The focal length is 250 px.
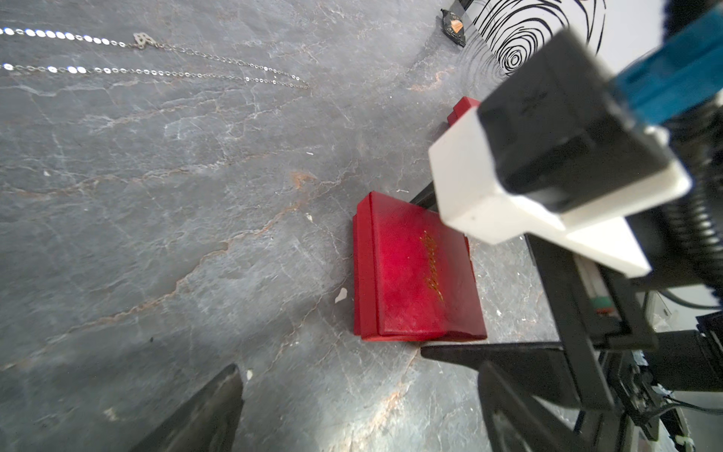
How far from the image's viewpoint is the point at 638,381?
1.002 ft

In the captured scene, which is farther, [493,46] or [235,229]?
[493,46]

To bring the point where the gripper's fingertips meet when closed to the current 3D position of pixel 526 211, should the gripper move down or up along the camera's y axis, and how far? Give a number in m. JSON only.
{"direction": "up", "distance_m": 0.054}

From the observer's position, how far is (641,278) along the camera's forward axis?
10.8 centimetres

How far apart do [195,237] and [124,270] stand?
0.031m

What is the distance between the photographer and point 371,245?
0.151 metres

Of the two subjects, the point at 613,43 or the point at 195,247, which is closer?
the point at 195,247

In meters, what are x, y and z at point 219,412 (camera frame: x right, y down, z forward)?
(-0.044, 0.054, 0.079)

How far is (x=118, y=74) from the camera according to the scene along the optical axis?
147mm

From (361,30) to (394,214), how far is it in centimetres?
27.4

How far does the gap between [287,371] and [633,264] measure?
0.157 m

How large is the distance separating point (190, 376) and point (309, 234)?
0.092 m

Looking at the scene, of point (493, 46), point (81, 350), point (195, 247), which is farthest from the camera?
point (493, 46)

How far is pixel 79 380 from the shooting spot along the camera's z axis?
0.314ft

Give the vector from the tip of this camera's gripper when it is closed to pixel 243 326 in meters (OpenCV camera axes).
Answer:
(-0.060, -0.003, 0.034)

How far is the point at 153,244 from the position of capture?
0.124 m

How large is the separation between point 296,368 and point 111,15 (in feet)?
0.760

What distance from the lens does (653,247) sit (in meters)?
0.104

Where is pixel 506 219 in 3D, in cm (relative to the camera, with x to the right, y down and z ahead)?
(3.9, -0.2, 6.7)

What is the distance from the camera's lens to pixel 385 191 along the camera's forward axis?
0.738 feet

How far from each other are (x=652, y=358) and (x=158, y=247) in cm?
53.4

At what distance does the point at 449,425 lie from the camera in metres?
0.167

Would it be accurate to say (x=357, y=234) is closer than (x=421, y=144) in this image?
Yes

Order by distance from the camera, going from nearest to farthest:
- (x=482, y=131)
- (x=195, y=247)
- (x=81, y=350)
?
(x=482, y=131) → (x=81, y=350) → (x=195, y=247)

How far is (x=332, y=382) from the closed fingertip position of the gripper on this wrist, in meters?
0.057

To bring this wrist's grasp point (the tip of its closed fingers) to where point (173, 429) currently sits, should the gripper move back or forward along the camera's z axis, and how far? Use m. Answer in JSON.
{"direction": "back", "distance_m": 0.032}

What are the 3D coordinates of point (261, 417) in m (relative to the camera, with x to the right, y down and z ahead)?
(-0.046, 0.083, 0.119)
